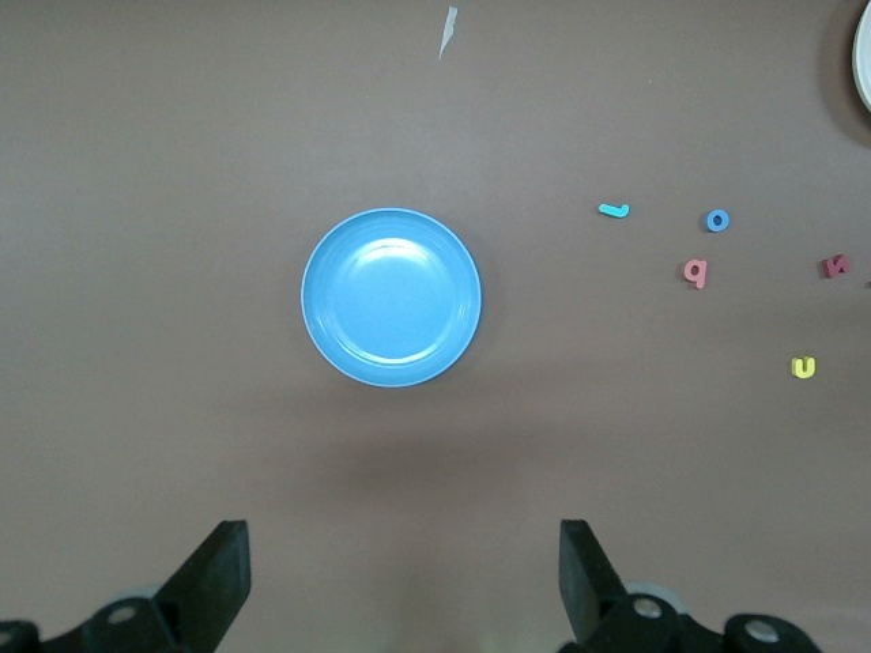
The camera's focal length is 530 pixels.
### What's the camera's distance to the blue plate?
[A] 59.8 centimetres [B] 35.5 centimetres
A

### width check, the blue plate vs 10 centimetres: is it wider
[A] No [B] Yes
B

